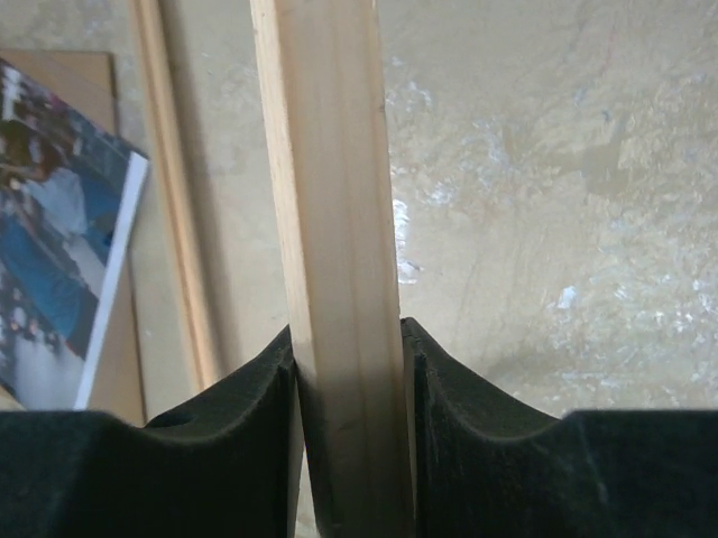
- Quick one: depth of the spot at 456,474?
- Somewhere near 60mm.
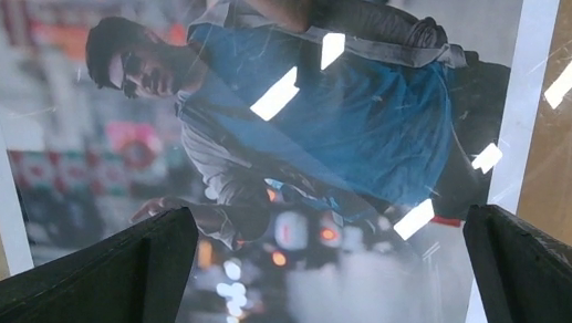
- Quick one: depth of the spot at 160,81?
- Somewhere near 252mm.
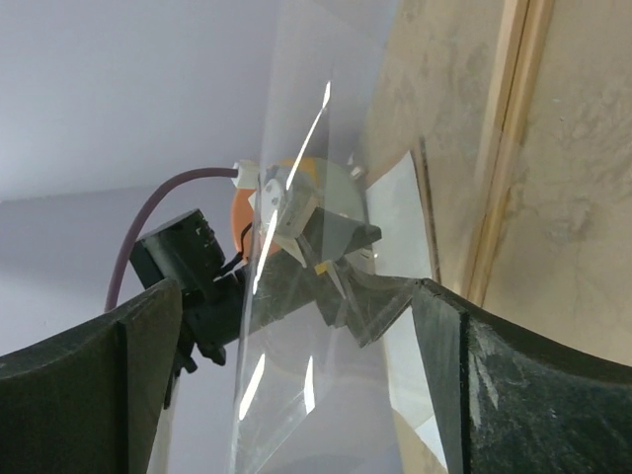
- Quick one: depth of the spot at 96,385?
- Somewhere near 85mm.
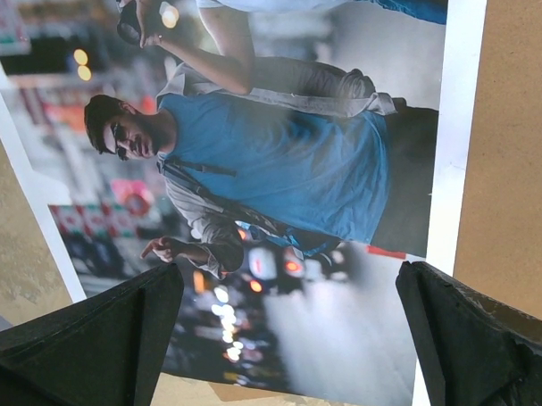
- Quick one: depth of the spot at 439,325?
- Somewhere near 111mm.
